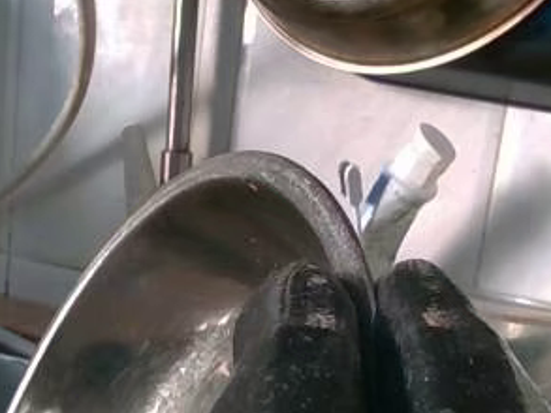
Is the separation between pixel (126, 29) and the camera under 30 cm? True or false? false
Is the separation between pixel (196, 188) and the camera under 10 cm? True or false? false
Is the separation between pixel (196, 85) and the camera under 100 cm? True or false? true
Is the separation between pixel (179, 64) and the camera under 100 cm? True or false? true
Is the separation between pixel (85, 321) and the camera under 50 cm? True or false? true
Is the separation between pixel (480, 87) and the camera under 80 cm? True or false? true
